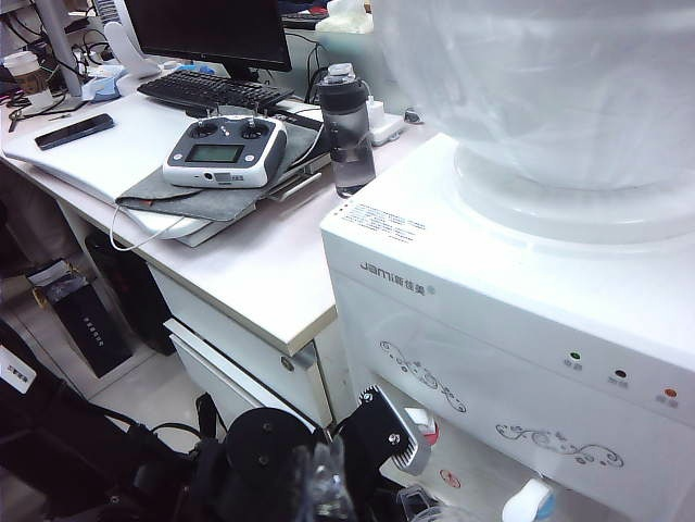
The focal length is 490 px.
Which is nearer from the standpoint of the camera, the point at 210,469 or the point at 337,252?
the point at 210,469

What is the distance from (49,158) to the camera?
1.02m

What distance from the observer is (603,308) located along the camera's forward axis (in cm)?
27.3

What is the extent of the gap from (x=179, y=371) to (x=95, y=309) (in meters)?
0.31

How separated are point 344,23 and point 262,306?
0.74 metres

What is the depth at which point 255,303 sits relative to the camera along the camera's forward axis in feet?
2.10

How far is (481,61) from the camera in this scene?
25.2 cm

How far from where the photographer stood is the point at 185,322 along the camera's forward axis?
0.90 metres

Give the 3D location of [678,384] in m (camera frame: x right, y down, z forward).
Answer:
(0.161, 0.062, 0.246)

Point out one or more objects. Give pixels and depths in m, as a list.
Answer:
- remote controller (223, 150): 0.764 m
- black-lidded bottle (348, 131): 0.755 m

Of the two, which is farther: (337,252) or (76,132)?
(76,132)

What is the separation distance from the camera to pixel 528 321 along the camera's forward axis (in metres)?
0.29

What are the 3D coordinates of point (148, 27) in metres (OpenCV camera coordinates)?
(-0.496, -0.559, 1.199)

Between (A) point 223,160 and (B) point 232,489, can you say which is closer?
(B) point 232,489

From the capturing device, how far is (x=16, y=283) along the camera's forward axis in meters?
2.00

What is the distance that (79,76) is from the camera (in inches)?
59.40

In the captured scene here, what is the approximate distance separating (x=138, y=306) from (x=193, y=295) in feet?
2.84

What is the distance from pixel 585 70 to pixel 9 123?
5.382ft
